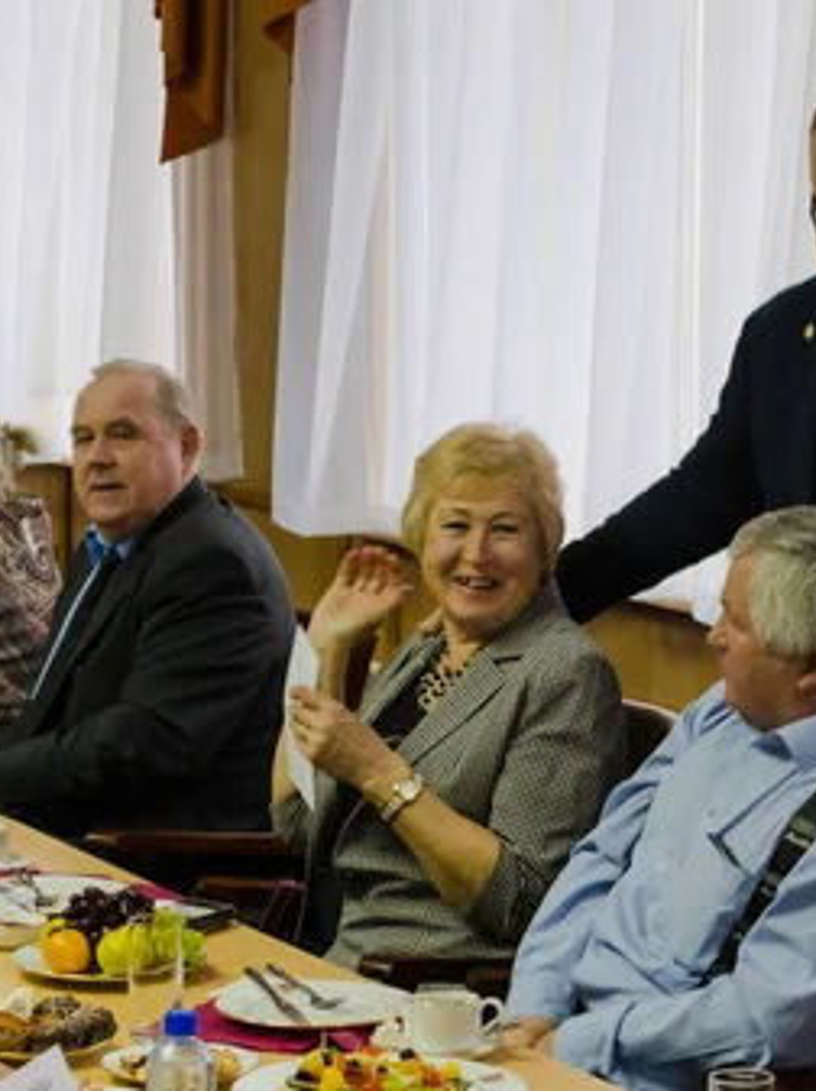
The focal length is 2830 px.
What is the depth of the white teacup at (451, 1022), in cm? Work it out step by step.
Opposite edges: (399, 1016), (499, 1016)
Actual size ≈ 9.6 cm
Size in the image = 499 - 399 = 100 px
Depth = focal length · actual size / size in the image = 2830 · 9.6 / 100 = 271.7 cm
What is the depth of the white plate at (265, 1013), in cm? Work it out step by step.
Opposite edges: (214, 1001), (400, 1006)
Actual size ≈ 19.1 cm
Size in the image = √((400 - 214)² + (1006 - 1001)²) = 186 px
Depth = focal length · actual size / size in the image = 2830 · 19.1 / 186 = 290.6 cm
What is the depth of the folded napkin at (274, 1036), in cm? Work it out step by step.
Opposite edges: (198, 1016), (368, 1041)
Actual size ≈ 17.2 cm
Size in the image = √((368 - 198)² + (1041 - 1016)²) = 172 px
Depth = focal length · actual size / size in the image = 2830 · 17.2 / 172 = 283.0 cm
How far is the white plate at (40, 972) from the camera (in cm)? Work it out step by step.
Opposite edges: (11, 962), (206, 966)
Actual size ≈ 21.3 cm
Size in the image = √((206 - 11)² + (966 - 962)²) = 195 px
Depth = focal length · actual size / size in the image = 2830 · 21.3 / 195 = 309.1 cm
